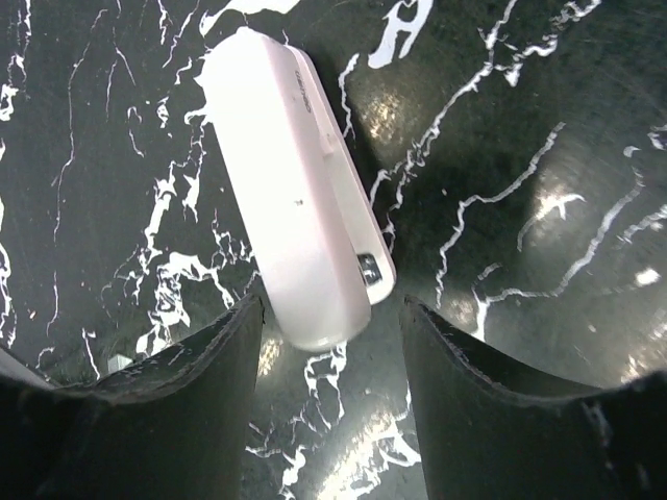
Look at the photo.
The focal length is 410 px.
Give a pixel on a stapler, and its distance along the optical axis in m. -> 297,245, 0.126 meters
